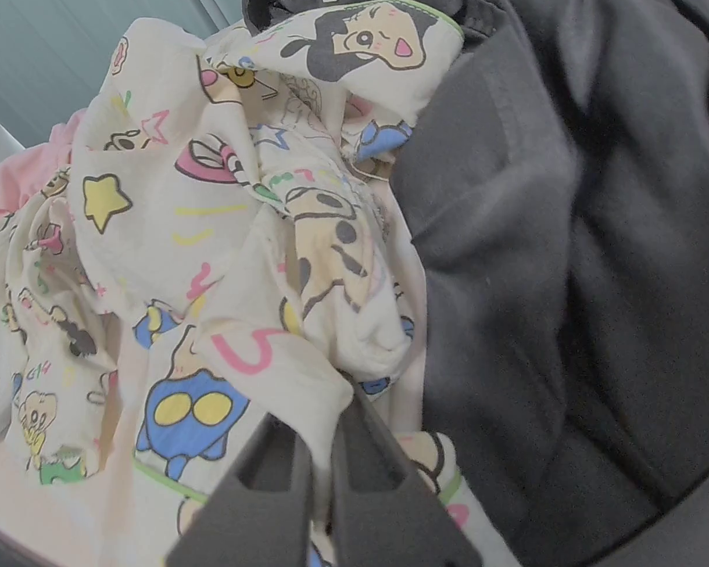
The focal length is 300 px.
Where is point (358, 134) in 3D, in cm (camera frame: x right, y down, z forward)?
(0.3, -6.2, 11.7)

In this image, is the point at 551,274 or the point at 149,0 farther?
the point at 149,0

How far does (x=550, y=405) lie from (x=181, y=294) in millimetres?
122

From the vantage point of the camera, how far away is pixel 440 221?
87mm

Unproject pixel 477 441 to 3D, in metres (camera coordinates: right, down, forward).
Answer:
(0.033, 0.043, 0.077)

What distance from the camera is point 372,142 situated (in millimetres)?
113

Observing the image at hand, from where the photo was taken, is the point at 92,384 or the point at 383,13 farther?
the point at 92,384

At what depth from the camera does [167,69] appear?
96 millimetres

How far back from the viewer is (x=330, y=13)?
0.09 m

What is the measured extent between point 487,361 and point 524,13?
10.5cm

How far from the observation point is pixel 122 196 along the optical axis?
0.09 meters

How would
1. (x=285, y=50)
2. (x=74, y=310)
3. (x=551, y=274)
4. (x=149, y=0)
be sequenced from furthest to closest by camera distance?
(x=149, y=0) > (x=74, y=310) > (x=285, y=50) > (x=551, y=274)

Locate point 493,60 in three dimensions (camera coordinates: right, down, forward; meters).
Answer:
(0.042, -0.059, 0.066)

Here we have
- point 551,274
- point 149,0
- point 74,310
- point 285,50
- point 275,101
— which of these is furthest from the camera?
point 149,0

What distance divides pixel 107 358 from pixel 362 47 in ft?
0.67

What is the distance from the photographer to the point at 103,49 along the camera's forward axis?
0.78 m

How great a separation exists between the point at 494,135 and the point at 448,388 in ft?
0.23

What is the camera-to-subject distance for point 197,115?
9.8 centimetres

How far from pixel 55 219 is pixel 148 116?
122mm

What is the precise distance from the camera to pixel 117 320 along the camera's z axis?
158mm

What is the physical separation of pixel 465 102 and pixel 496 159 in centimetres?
2.2

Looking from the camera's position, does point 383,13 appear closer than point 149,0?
Yes

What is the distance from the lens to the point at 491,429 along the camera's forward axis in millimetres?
75
